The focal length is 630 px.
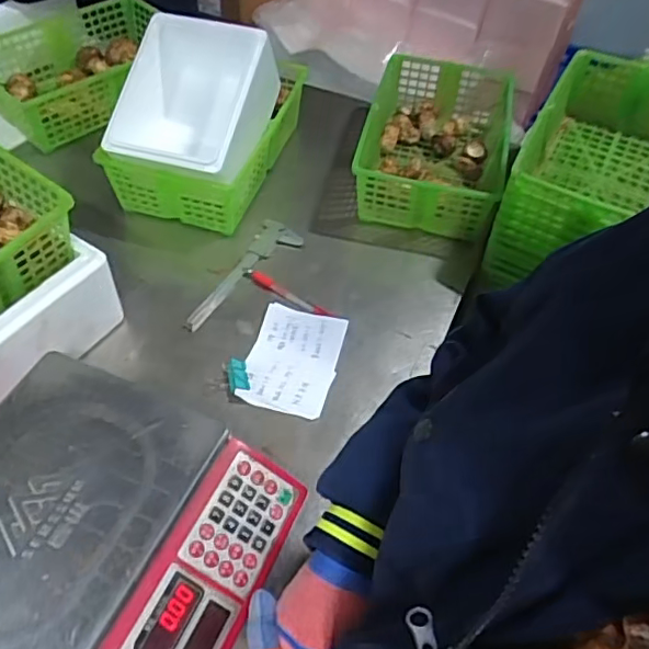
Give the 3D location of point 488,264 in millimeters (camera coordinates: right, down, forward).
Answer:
(233, -85, 893)

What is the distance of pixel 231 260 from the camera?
34.95 inches

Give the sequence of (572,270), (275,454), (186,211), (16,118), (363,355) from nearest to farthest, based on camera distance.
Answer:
(572,270) → (275,454) → (363,355) → (186,211) → (16,118)

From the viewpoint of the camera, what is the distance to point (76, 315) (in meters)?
0.72

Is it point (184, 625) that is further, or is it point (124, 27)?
point (124, 27)

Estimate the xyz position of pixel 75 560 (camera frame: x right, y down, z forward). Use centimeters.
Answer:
(-21.1, 20.0, 53.1)

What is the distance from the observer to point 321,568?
0.43m

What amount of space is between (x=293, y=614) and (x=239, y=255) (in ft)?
1.85

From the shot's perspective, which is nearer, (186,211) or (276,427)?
(276,427)

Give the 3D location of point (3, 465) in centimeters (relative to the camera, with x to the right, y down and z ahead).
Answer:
(-29.5, 13.0, 57.8)

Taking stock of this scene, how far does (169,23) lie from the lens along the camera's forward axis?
87.5cm

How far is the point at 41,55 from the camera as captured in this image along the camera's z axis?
3.582 feet

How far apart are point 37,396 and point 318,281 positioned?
1.270 ft

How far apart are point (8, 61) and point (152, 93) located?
34.7 centimetres

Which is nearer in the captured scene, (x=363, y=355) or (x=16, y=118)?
(x=363, y=355)

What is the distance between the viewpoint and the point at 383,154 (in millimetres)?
1013

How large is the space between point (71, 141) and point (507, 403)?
957 millimetres

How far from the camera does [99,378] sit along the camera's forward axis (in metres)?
0.64

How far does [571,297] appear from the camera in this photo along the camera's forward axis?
0.29 m

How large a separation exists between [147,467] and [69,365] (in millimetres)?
147

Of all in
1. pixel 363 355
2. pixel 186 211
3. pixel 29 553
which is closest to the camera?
pixel 29 553

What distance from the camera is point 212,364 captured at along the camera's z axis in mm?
779

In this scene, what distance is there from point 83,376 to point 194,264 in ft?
0.92
